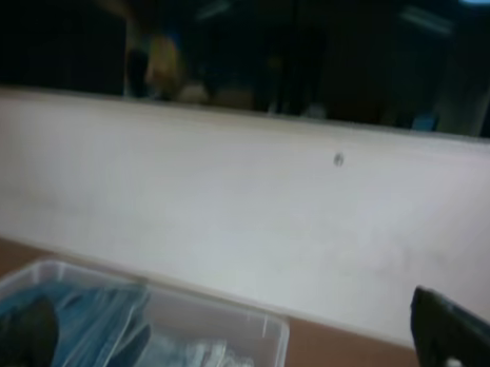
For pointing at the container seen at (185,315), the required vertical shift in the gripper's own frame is down.
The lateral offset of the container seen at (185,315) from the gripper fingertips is 5.0 cm left.
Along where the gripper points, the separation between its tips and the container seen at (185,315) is 29.7 cm.
